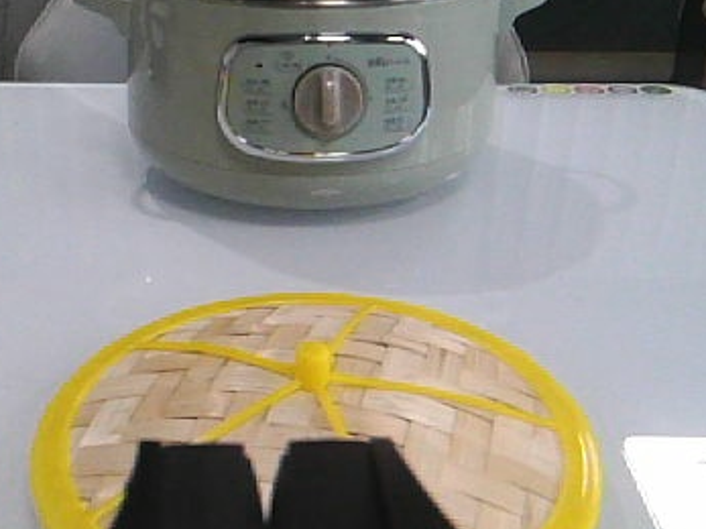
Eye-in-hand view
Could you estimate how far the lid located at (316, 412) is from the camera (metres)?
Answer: 0.377 m or so.
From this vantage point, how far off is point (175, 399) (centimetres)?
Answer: 38.9 cm, roughly.
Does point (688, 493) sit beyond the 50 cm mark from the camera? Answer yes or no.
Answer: No.
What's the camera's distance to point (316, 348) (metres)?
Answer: Around 0.400 m.
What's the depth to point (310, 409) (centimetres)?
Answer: Close to 37.8 cm.
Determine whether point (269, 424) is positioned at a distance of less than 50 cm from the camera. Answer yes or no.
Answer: Yes.
